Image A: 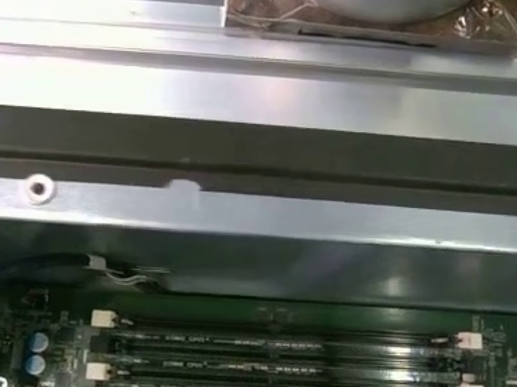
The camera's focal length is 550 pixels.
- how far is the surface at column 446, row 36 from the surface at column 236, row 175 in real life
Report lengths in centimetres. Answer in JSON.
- {"result_cm": 24.6}
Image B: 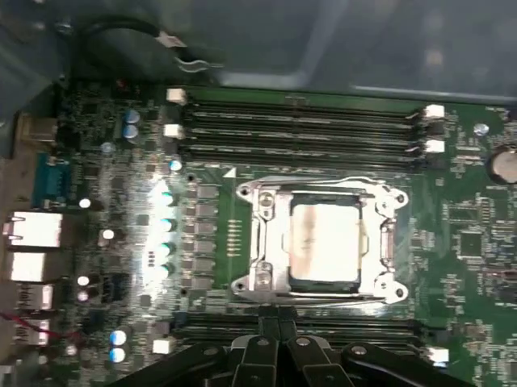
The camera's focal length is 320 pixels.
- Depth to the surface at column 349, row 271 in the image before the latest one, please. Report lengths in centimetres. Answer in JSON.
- {"result_cm": 18.3}
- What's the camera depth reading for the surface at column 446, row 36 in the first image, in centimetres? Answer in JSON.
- {"result_cm": 30.2}
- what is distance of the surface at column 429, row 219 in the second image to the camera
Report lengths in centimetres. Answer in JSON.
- {"result_cm": 19.6}
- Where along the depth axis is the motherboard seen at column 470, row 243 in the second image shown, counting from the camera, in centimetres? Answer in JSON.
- {"result_cm": 19.6}
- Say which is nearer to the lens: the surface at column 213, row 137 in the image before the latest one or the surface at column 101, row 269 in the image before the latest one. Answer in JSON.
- {"result": "surface at column 213, row 137 in the image before the latest one"}
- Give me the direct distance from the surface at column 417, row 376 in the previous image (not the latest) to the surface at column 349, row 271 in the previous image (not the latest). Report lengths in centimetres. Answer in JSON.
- {"result_cm": 8.1}
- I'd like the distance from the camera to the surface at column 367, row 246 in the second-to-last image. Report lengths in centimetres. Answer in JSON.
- {"result_cm": 9.2}
